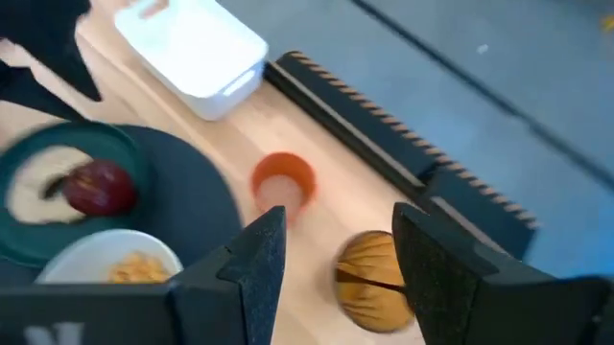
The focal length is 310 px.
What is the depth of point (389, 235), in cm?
30.7
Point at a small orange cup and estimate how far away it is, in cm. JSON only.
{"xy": [282, 163], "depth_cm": 40.4}
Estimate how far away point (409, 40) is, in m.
1.74
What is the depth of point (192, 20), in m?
0.52
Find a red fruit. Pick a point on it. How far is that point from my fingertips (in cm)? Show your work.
Where the fingertips would meet: pixel (335, 223), depth: about 10.9 cm
Red fruit: pixel (99, 190), depth: about 35.5 cm
Forward = object depth - fingertip depth = 35.5 - 10.9 = 24.6 cm
Right of the fingertips: about -24.8 cm
Down from the fingertips: about 0.4 cm
Distance = sqrt(forward^2 + right^2 + down^2) = sqrt(24.6^2 + (-24.8)^2 + 0.4^2) = 34.9 cm
